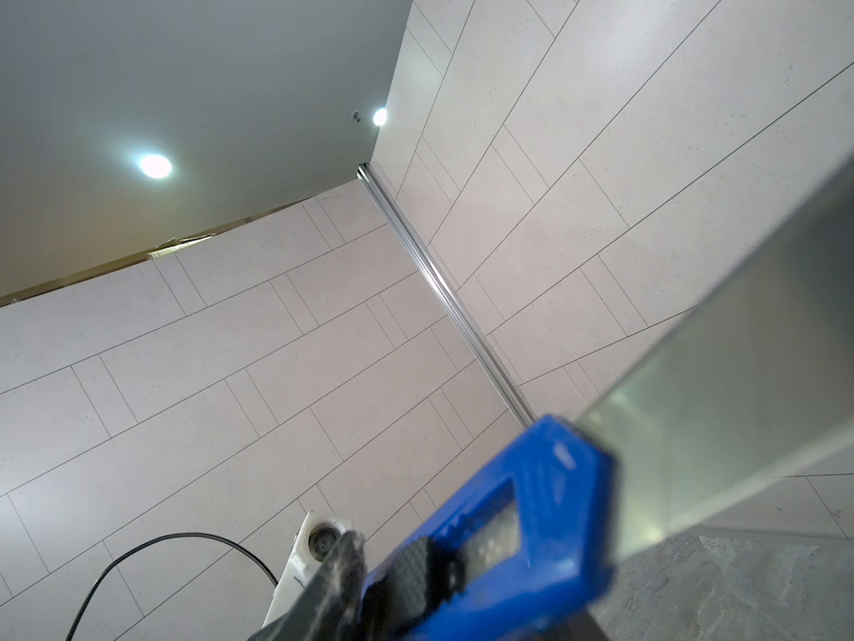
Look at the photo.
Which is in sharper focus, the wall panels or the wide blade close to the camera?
The wall panels are sharper, while the blade close to the camera is blurred.
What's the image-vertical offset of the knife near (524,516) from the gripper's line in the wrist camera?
You need 4.3 centimetres up.
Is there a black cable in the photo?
Yes, there is.
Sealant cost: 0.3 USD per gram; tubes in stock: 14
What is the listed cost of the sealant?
The sealant costs 0.3 USD per gram.
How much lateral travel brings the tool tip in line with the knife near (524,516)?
I'd say 1.5 centimetres to the right.
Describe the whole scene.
The view looks up at a corner where two walls covered in pale rectangular panels meet, with a shiny metal strip running near the corner. A blue tool with a wide, flat blade fills the lower right, close to the camera. Above is a grey ceiling with glowing lights, and a thin black cable curves across the lower left.
